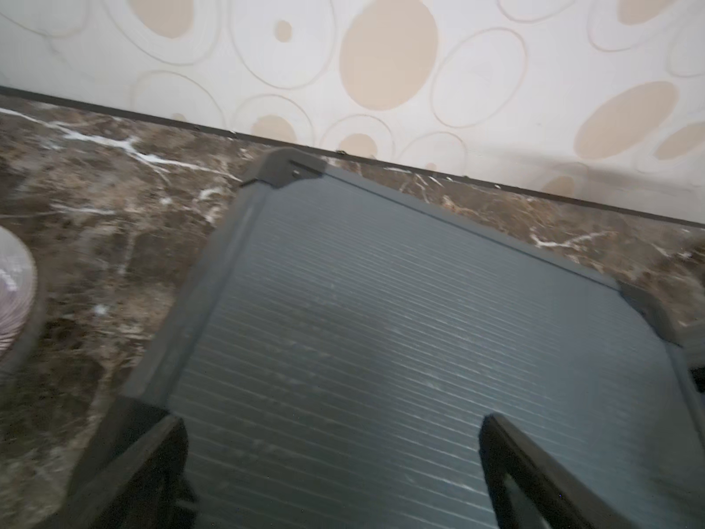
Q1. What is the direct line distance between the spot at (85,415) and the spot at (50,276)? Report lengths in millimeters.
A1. roughly 103 mm

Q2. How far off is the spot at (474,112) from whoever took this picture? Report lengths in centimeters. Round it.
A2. Roughly 39 cm.

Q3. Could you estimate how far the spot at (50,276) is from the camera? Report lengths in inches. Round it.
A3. Around 8 in.

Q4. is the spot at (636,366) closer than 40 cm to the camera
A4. yes

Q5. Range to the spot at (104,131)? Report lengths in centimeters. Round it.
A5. Close to 28 cm.

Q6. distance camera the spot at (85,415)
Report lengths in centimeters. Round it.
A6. Looks like 17 cm.

